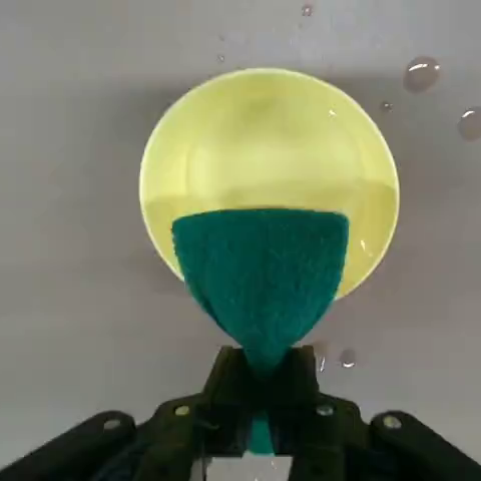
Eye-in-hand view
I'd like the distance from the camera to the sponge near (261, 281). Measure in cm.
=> 12.6
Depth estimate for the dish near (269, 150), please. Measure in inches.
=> 8.2
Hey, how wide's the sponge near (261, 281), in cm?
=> 4.9
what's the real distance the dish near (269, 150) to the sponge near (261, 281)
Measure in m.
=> 0.103
